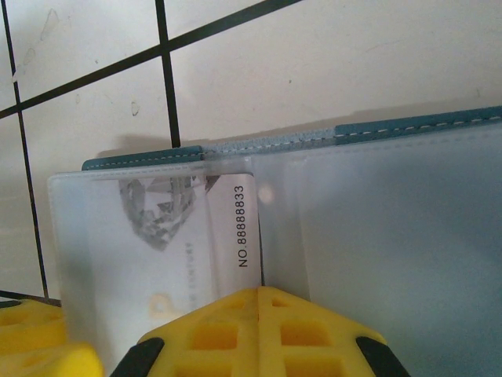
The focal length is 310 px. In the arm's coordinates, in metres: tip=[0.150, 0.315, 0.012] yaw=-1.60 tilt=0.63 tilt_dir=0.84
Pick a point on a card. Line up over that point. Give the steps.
Card: at (223, 228)
Where the gripper would land: (262, 302)
Offset right in the image ≈ -0.007 m
Offset up in the image ≈ 0.024 m
Image right, in the arm's axes = (cos(yaw), sin(yaw)) = (cos(-1.60), sin(-1.60)) = (-0.029, -1.000)
Image up, in the arm's axes = (-sin(yaw), cos(yaw)) = (1.000, -0.029)
Move = offset right * image right + offset up * image up = -0.007 * (-0.029, -1.000) + 0.024 * (1.000, -0.029) = (0.024, 0.006) m
Target = tip + move = (0.150, 0.315) + (0.024, 0.006) = (0.174, 0.321) m
Length of the move = sqrt(0.024^2 + 0.006^2) = 0.025 m
Lined up already (within 0.02 m)? 0.025 >= 0.02, so no
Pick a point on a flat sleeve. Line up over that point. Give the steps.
Flat sleeve: at (376, 236)
Where the gripper would land: (262, 302)
Offset right in the image ≈ 0.033 m
Offset up in the image ≈ 0.023 m
Image right, in the arm's axes = (cos(yaw), sin(yaw)) = (cos(-1.60), sin(-1.60)) = (-0.029, -1.000)
Image up, in the arm's axes = (-sin(yaw), cos(yaw)) = (1.000, -0.029)
Move = offset right * image right + offset up * image up = 0.033 * (-0.029, -1.000) + 0.023 * (1.000, -0.029) = (0.022, -0.034) m
Target = tip + move = (0.150, 0.315) + (0.022, -0.034) = (0.172, 0.281) m
Length of the move = sqrt(0.022^2 + (-0.034)^2) = 0.040 m
Lined up already (within 0.02 m)? 0.040 >= 0.02, so no
